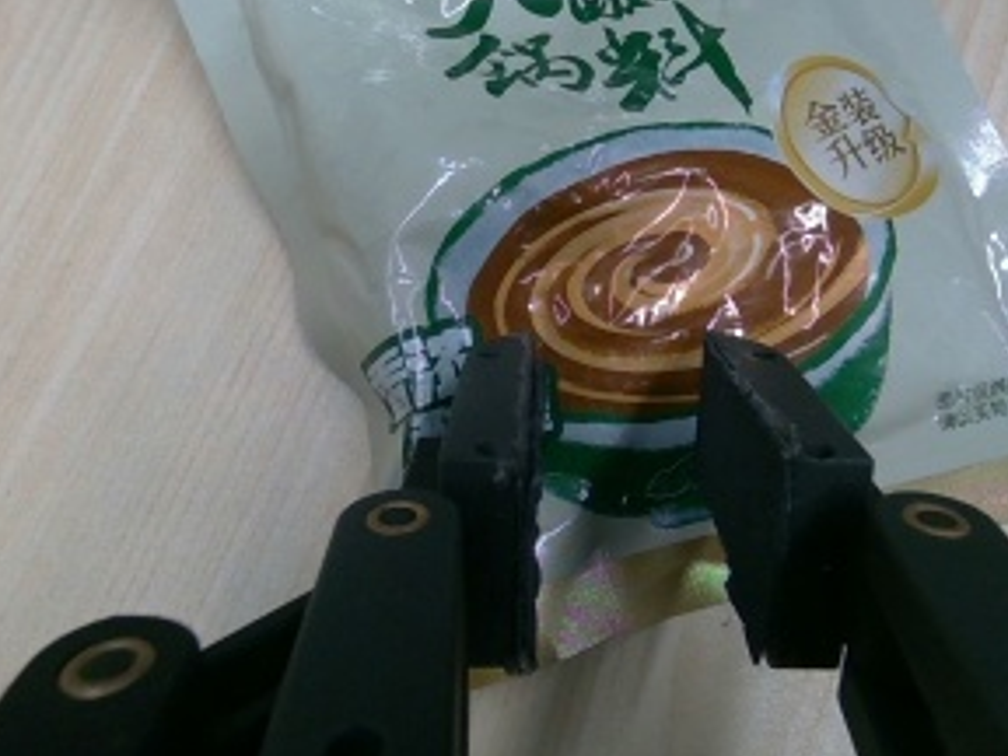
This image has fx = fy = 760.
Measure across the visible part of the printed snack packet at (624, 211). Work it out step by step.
Real size ≈ 11.7 cm
Endpoints: (306, 335), (966, 80)
Size in the image = √((966 − 306)² + (335 − 80)²) = 708 px
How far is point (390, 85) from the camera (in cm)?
11.8
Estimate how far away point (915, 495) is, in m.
0.068
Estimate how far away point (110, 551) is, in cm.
11.4
